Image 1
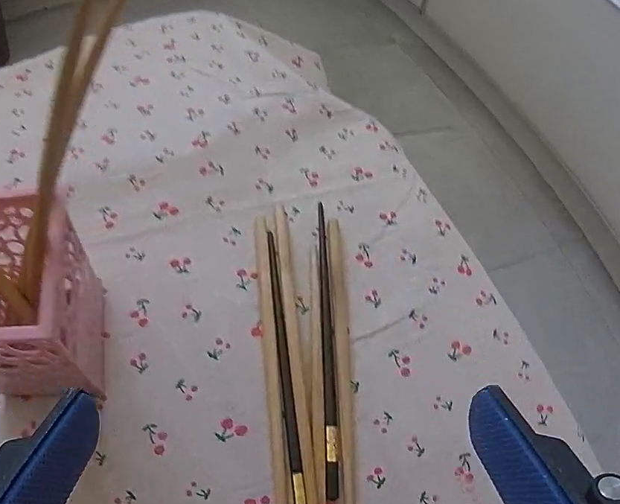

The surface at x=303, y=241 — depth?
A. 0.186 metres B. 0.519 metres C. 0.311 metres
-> C.
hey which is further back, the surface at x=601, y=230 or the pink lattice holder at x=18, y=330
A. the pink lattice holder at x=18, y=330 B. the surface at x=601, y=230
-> B.
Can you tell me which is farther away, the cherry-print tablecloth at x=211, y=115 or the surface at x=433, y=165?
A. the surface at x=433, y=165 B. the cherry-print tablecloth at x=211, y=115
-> A.
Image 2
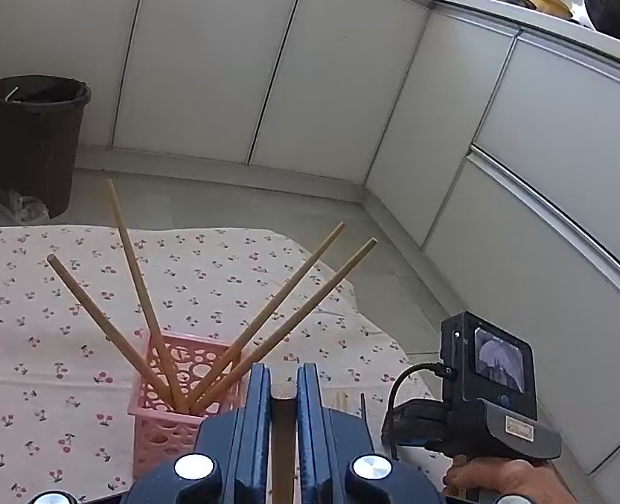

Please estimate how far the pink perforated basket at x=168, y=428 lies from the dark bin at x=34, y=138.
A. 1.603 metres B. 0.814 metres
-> B.
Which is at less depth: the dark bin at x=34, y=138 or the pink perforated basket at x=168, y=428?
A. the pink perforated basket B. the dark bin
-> A.
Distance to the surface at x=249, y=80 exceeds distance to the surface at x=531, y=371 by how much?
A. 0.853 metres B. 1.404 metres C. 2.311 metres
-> A.
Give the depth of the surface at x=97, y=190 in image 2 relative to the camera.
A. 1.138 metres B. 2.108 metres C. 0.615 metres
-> A.
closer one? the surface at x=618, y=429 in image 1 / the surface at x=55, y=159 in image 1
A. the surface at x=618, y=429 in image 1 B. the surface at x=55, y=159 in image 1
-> B.
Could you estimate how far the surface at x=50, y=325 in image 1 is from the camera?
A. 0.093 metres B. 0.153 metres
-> B.
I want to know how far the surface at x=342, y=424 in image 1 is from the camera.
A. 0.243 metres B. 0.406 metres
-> A.
